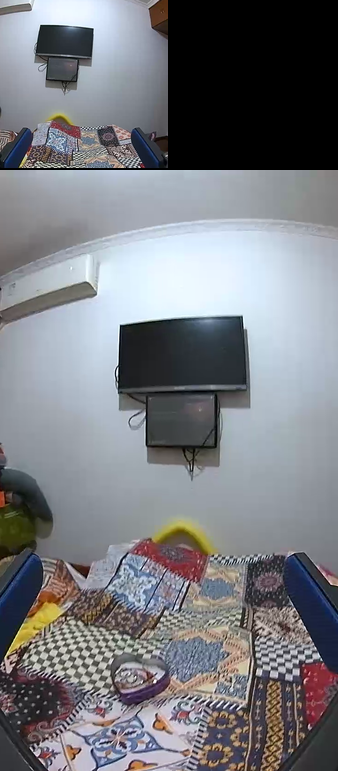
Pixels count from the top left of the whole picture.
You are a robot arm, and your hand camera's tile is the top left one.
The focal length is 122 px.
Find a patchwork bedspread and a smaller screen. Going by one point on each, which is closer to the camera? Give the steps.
Patchwork bedspread: at (101, 165), depth ≈ 49.9 cm
Smaller screen: at (62, 69), depth ≈ 148.5 cm
Compare the depths: 49.9 < 148.5
Closer to the camera: patchwork bedspread
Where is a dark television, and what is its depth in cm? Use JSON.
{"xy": [64, 41], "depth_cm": 144.9}
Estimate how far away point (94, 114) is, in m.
1.68
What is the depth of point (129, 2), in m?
1.54
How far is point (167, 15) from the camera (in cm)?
115.8
